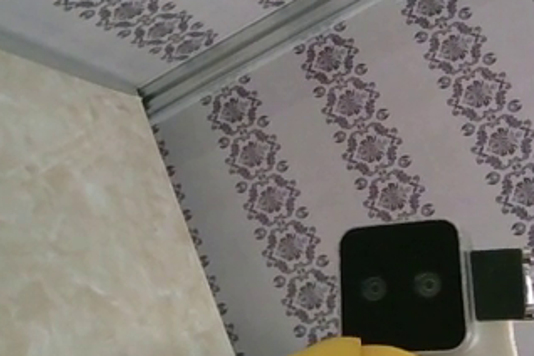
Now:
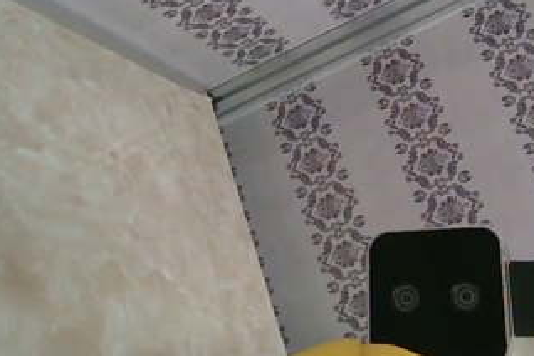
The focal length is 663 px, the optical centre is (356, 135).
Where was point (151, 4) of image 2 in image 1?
[65, 5]
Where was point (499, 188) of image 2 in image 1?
[440, 171]
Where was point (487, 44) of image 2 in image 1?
[421, 26]
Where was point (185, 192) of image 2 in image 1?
[115, 199]
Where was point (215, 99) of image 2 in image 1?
[146, 98]
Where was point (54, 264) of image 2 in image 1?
out of view
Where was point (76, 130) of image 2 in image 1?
out of view
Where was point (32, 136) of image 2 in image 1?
out of view
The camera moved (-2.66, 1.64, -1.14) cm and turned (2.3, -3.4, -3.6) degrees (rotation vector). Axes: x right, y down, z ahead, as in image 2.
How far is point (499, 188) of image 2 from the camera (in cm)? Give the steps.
Same point in image 1: (440, 171)
Lens distortion: small
With the camera's turn undone = (440, 171) rotated by (-2.3, 3.4, 3.6) degrees = (477, 205)
Disparity in x = 477 - 499 = -22 px
Pixels from centre = 477 - 356 = 121 px
Depth = (focal length · move right - pixels from centre · move ahead) / disparity = (663 · (-2.66) - 121 · (-1.14)) / (-22) = (-1763.58 - (-137.94)) / (-22) = -1625.64 / (-22) = 73.9 cm
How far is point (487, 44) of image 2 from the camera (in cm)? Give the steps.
Same point in image 1: (421, 26)
Lens distortion: small
With the camera's turn undone = (421, 26) rotated by (-2.3, 3.4, 3.6) degrees = (466, 58)
Disparity in x = 466 - 487 = -21 px
Pixels from centre = 466 - 356 = 110 px
Depth = (focal length · move right - pixels from centre · move ahead) / disparity = (663 · (-2.66) - 110 · (-1.14)) / (-21) = (-1763.58 - (-125.4)) / (-21) = -1638.18 / (-21) = 78.0 cm
